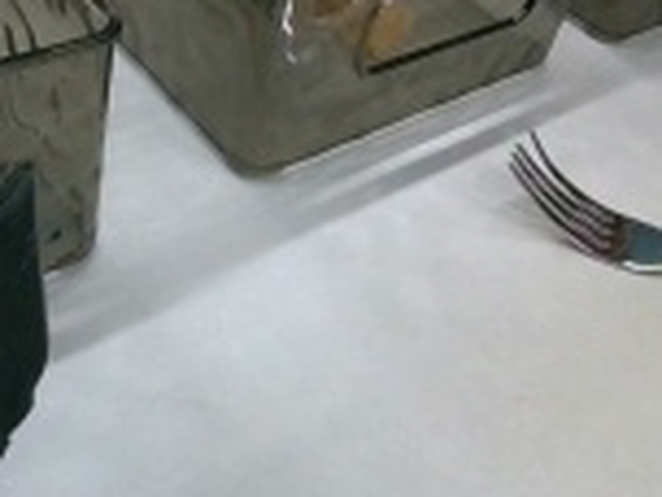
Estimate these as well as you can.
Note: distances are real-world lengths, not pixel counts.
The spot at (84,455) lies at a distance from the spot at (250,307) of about 6.1 cm.
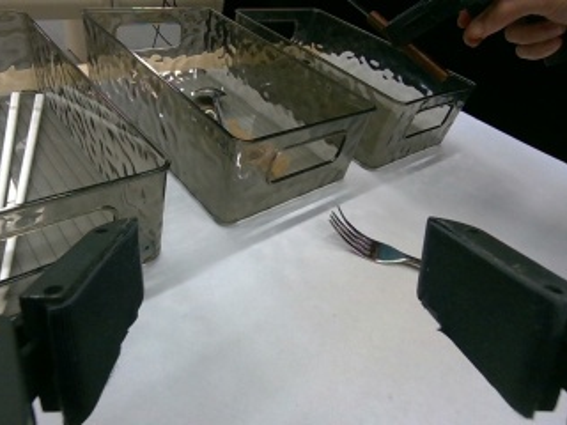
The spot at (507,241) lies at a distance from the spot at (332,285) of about 19.5 cm.
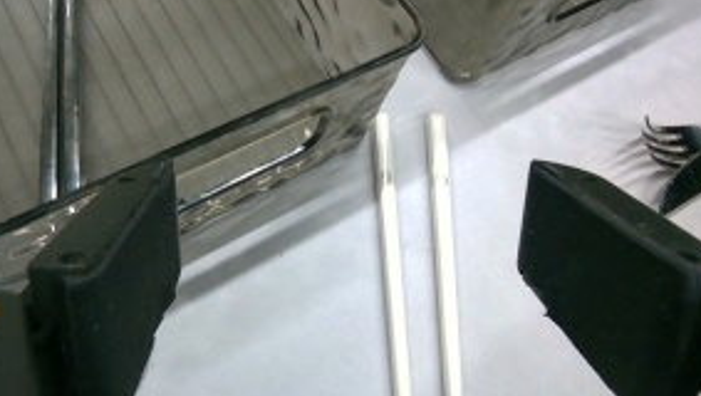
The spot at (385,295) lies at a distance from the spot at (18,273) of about 12.7 cm.
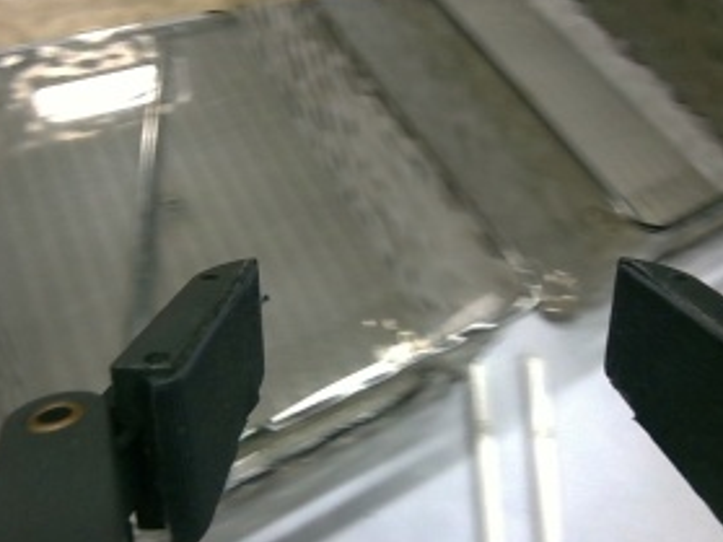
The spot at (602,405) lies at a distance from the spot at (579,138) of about 15.9 cm.
